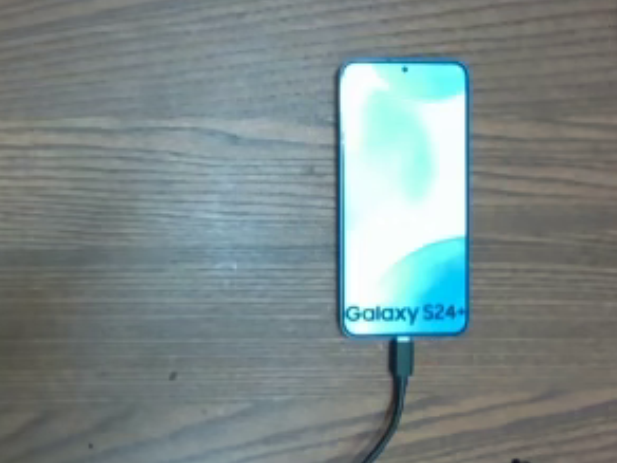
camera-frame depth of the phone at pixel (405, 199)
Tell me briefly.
Estimated at 41.5 cm.

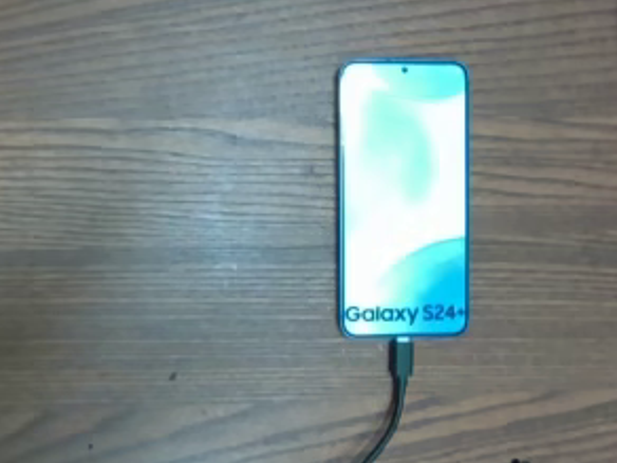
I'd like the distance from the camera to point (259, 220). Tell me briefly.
Approximately 39.9 cm.

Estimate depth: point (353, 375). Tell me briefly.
Around 41.2 cm.

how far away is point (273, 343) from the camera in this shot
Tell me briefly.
The camera is 39.9 cm from point (273, 343).

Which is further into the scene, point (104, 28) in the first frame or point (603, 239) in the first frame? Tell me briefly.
Point (603, 239) in the first frame, it's more distant.

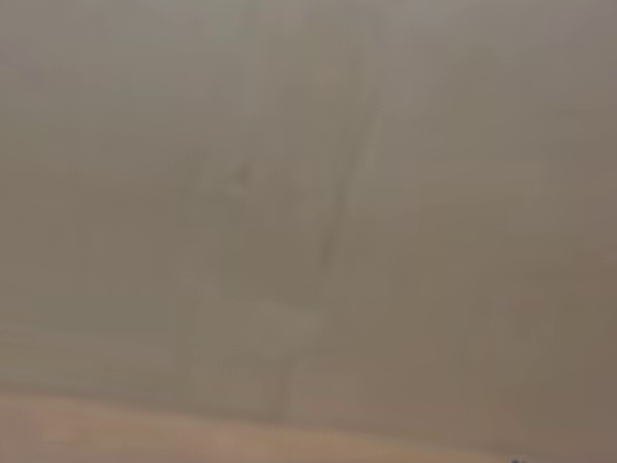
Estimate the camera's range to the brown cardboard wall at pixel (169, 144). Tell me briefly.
Around 59.1 cm.

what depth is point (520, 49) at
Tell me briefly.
Somewhere near 69.0 cm.

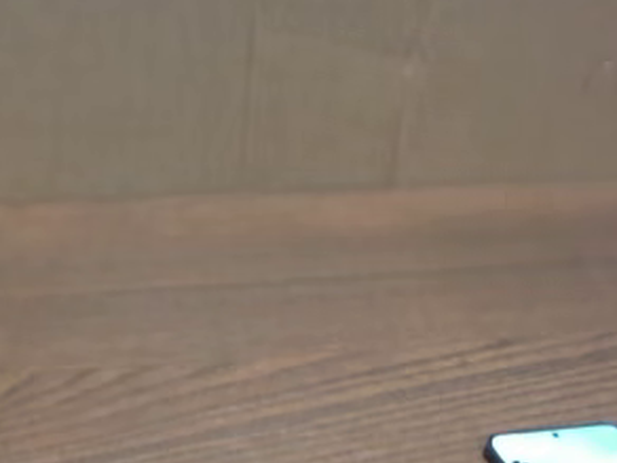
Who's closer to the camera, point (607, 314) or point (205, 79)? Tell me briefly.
The nearer one is point (607, 314).

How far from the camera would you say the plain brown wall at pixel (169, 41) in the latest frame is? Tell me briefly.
Somewhere near 56.9 cm.

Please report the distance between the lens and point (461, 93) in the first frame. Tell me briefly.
It's about 42.3 cm away.

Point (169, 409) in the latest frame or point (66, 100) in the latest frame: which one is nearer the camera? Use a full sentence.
Point (169, 409) in the latest frame is closer to the camera.

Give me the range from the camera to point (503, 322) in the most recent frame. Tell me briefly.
Around 48.4 cm.

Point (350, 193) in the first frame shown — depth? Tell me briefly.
Approximately 40.8 cm.

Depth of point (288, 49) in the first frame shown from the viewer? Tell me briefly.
Estimated at 40.6 cm.

